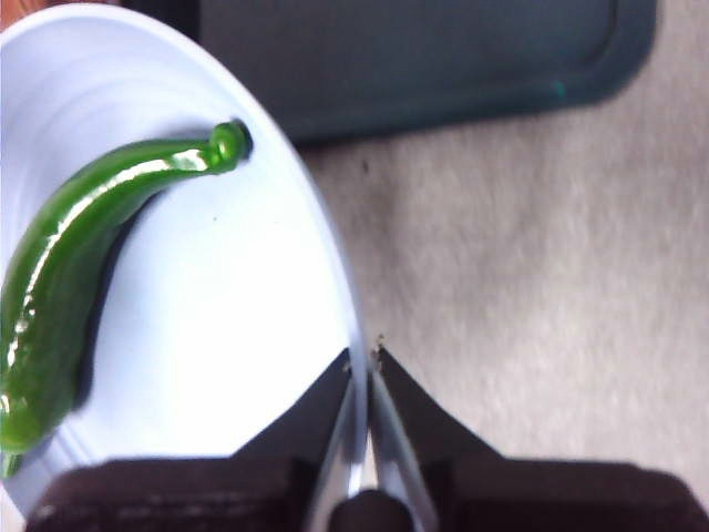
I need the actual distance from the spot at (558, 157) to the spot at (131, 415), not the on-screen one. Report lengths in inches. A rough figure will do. It comes to 7 in.
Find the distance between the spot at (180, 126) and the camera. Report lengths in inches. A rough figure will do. Roughly 6 in.
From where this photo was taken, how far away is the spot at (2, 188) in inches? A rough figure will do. 7 in or so.
